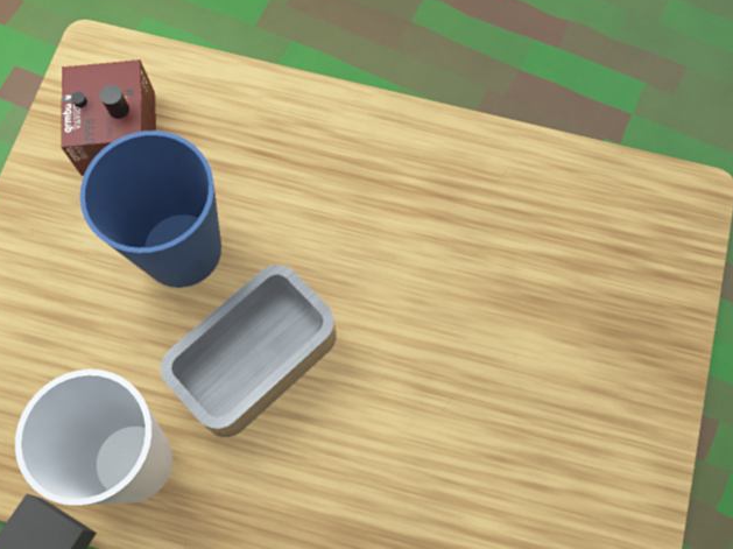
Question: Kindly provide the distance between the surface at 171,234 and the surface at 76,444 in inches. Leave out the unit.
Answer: 6.4

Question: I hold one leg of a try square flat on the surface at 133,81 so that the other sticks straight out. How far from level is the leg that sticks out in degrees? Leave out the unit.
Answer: 90

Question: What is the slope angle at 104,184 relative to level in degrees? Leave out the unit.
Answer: 83

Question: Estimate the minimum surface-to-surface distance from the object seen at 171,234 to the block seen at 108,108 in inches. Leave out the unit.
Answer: 1.3

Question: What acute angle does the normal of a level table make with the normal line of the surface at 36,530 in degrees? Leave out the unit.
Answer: 0

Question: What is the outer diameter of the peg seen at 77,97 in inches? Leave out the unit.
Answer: 0.4

